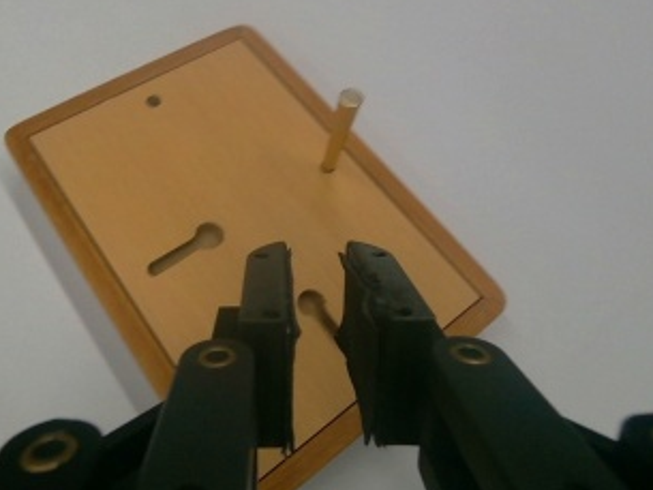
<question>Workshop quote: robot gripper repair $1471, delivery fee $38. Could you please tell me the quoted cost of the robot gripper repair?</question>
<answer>The quoted cost of the robot gripper repair is $1471.</answer>
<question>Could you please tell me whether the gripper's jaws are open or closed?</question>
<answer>The gripper's jaws are open.</answer>
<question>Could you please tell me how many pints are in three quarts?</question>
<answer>There are six pints in three quarts.</answer>
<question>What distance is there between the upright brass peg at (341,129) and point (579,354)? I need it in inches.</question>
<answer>5</answer>
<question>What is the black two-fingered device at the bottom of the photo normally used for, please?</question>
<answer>Gripping and picking up objects.</answer>
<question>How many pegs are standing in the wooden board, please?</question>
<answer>There is one peg standing in the board.</answer>
